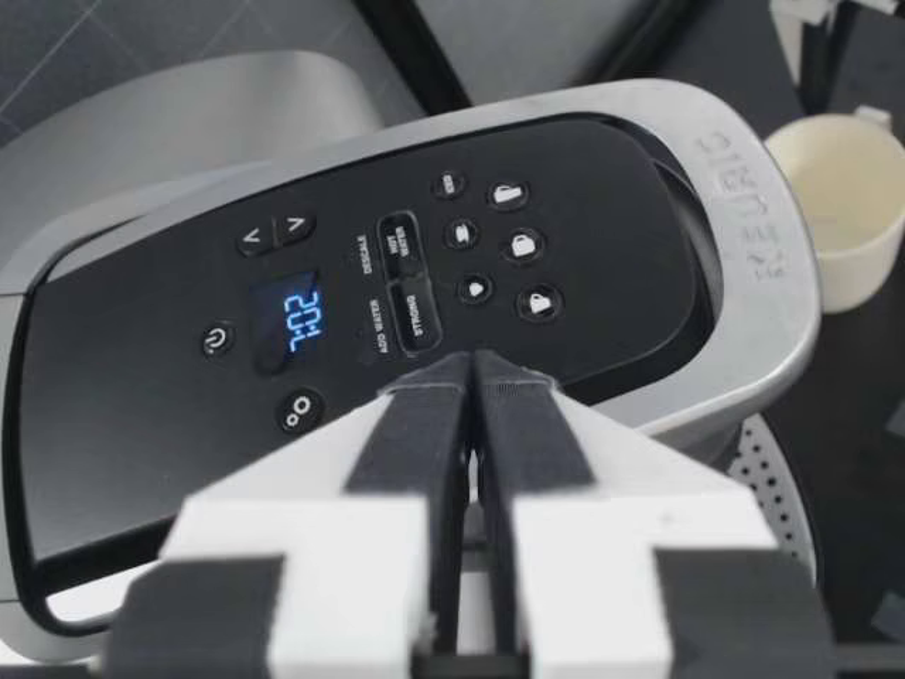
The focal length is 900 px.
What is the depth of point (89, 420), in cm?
22.2
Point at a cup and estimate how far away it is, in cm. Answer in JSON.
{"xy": [840, 163], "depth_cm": 42.4}
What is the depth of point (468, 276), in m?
0.209
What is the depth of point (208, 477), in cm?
20.5
